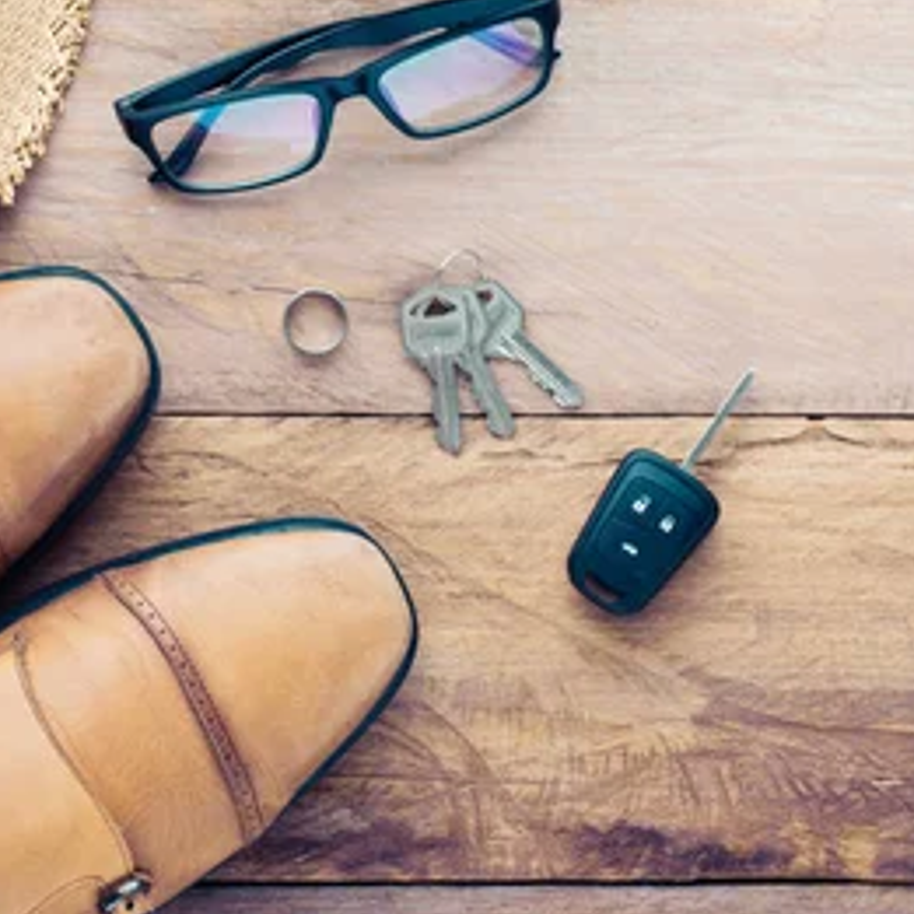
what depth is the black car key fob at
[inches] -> 24.8 inches
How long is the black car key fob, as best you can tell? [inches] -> 3.5 inches
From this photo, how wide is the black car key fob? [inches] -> 1.4 inches
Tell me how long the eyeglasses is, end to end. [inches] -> 5.5 inches
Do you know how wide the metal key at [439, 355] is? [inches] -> 0.8 inches
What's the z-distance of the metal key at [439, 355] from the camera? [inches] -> 25.1 inches
